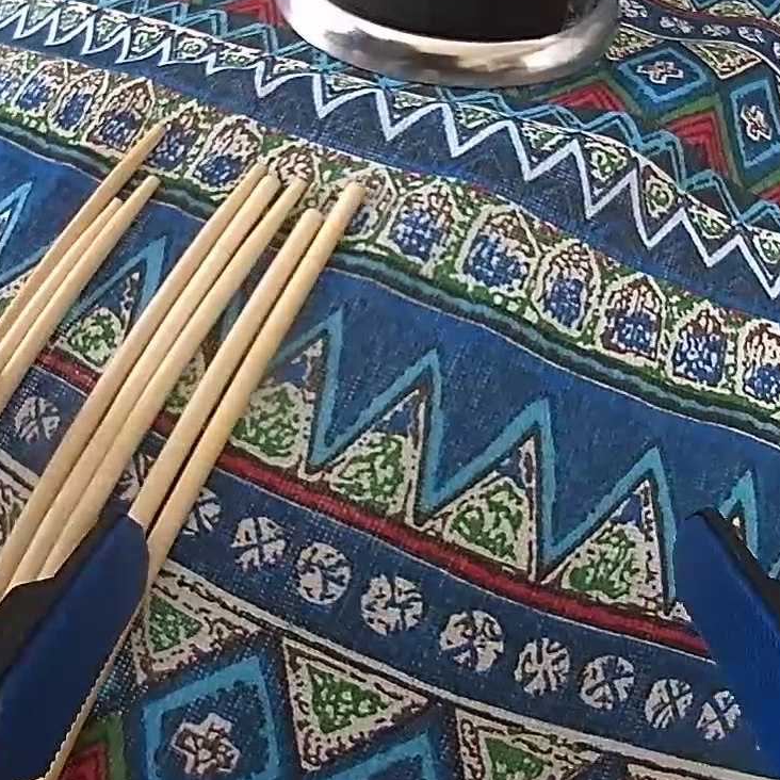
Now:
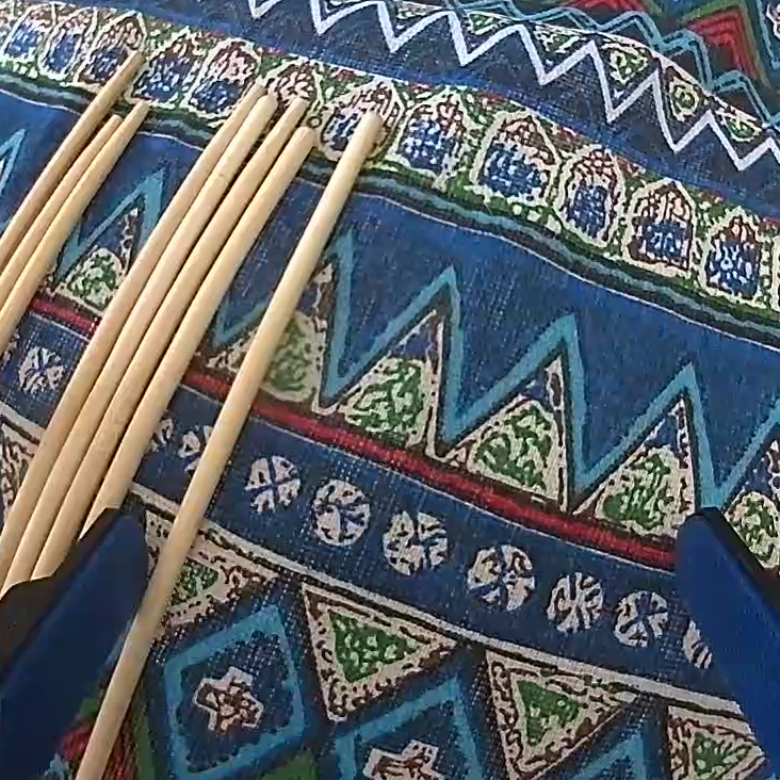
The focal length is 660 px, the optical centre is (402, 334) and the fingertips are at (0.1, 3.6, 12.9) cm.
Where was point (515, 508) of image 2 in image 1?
[487, 577]
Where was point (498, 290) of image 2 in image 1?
[477, 374]
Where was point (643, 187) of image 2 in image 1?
[616, 280]
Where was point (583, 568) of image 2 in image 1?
[550, 634]
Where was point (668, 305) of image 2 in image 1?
[636, 392]
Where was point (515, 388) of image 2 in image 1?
[490, 465]
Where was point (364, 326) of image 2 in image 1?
[351, 401]
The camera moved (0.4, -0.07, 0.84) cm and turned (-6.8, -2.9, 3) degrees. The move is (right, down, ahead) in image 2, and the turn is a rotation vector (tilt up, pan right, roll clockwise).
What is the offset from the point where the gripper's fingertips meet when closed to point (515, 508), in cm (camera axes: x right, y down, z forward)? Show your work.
In image 1: (487, 577)
Lens distortion: too large to triangulate
Estimated depth ≈ 11.7 cm
Right of the camera ≈ 2.1 cm
Down from the camera ≈ 3.2 cm
From the fingertips = (right, down, depth) - fingertips = (2.1, 3.2, 11.7) - (0.1, 3.6, 12.9) = (2.0, -0.4, -1.2) cm
Between the fingers? yes
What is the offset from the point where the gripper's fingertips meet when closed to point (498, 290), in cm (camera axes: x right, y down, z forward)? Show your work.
In image 1: (477, 374)
Lens distortion: small
With the camera's turn undone = (477, 374) rotated by (6.8, 2.9, -3) degrees = (511, 291)
Shift in x = 511 - 498 = 13 px
Pixels from centre = 511 - 402 = 109 px
Depth = (focal length * move right - pixels from centre * move ahead) / shift = (660 * 0.4 - 109 * 0.84) / 13 = (264 - 91.56) / 13 = 172.44 / 13 = 13.3 cm
Right of the camera = (x - centre x) * depth / focal length = (498 - 402) * 13.3 / 660 = 1.9 cm
Down from the camera = (y - centre y) * depth / focal length = (290 - 334) * 13.3 / 660 = -0.9 cm
From the fingertips = (right, down, depth) - fingertips = (1.9, -0.9, 13.3) - (0.1, 3.6, 12.9) = (1.8, -4.5, 0.4) cm
Between the fingers? no
